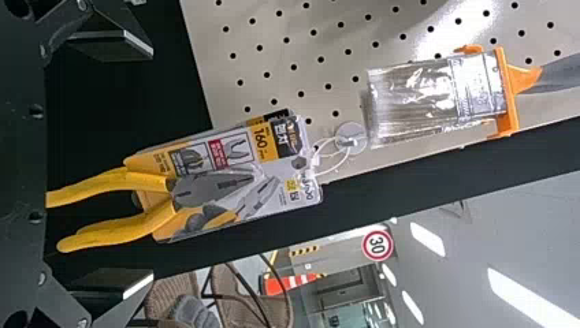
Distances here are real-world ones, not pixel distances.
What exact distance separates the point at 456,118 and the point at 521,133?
0.572ft

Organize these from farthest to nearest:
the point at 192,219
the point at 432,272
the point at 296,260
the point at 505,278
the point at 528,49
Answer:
the point at 296,260, the point at 432,272, the point at 505,278, the point at 528,49, the point at 192,219

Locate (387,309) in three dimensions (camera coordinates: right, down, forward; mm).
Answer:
(1406, 2225, 4461)

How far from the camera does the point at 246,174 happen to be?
0.740ft

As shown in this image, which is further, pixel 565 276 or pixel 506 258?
pixel 506 258

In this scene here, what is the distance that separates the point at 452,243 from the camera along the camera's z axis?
11.495ft

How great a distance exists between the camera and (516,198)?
259.8cm

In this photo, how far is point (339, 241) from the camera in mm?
4784

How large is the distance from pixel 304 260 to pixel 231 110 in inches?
192.33

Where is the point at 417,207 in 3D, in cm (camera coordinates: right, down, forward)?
(13.9, 5.0, 33.3)

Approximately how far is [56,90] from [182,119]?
5.67 inches

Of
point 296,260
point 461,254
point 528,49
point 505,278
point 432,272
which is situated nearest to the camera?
point 528,49

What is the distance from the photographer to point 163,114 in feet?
1.08

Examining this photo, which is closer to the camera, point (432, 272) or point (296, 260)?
point (432, 272)

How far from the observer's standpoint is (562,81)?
0.21m

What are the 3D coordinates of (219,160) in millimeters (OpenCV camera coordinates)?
(-57, -2, 225)

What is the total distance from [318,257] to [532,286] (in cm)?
293.4

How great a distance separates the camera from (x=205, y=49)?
0.31m

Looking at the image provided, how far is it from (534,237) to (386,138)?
2930mm

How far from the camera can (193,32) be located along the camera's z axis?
31.1cm

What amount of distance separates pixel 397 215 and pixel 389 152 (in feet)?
0.25

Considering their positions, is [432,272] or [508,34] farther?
[432,272]

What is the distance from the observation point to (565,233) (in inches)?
85.51
